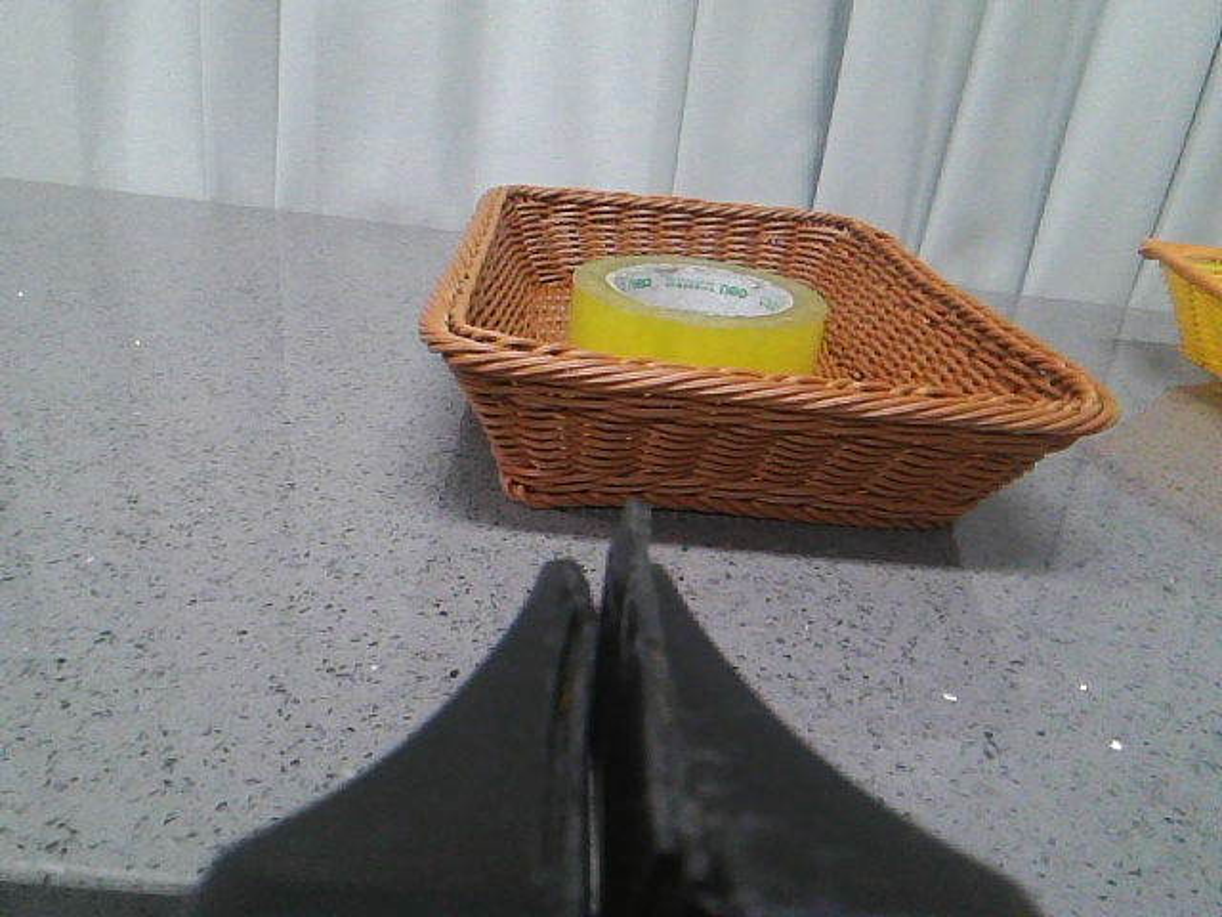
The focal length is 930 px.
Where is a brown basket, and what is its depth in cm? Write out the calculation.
Location: (936, 402)
Edges: (425, 338), (1105, 389)
Size in the image = √((1105 - 425)² + (389 - 338)²) = 682 px
Real size ≈ 23.3 cm
Distance from the camera = focal length · real size / size in the image = 930 · 23.3 / 682 = 31.8 cm
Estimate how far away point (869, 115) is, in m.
0.732
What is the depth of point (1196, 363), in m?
0.638
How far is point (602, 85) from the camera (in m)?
0.723
